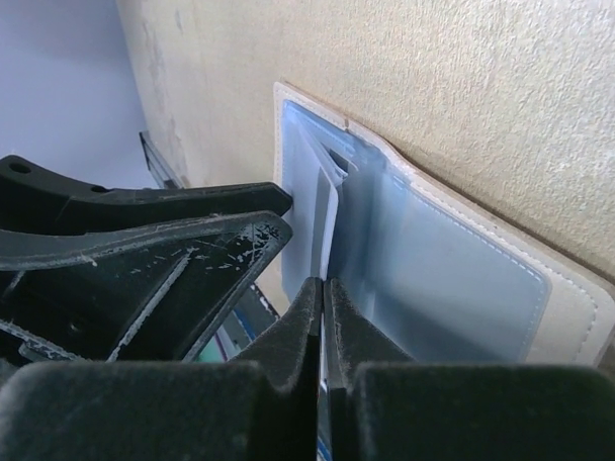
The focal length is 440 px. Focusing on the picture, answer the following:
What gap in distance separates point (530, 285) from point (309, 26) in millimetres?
117

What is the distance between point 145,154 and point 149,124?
0.112 m

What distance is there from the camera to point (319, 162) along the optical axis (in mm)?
164

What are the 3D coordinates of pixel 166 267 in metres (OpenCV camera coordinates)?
(-0.049, 0.013, 0.156)

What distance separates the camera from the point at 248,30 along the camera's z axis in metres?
0.210

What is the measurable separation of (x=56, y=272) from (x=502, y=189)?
5.60 inches

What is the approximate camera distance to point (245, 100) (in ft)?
0.795

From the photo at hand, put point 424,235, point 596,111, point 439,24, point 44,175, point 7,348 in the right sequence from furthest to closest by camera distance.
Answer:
point 44,175, point 7,348, point 424,235, point 439,24, point 596,111

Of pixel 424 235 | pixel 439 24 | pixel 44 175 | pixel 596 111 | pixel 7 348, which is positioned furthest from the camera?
pixel 44 175

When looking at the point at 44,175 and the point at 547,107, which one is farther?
the point at 44,175

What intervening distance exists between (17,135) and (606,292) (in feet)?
2.428

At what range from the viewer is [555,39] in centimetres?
7.9

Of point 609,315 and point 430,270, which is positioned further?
point 430,270

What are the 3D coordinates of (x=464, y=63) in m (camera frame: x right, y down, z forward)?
(0.036, -0.039, 0.100)

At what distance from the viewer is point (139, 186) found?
750 mm

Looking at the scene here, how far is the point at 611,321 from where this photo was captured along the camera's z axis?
8.1 centimetres

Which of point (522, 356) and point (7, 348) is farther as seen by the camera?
point (7, 348)

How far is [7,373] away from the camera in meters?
0.149

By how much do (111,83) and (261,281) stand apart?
0.493m

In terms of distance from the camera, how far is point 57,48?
612 millimetres

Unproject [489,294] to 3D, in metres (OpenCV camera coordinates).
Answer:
(0.047, 0.016, 0.110)

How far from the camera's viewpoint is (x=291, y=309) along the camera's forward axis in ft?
0.359

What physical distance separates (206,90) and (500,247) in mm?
256
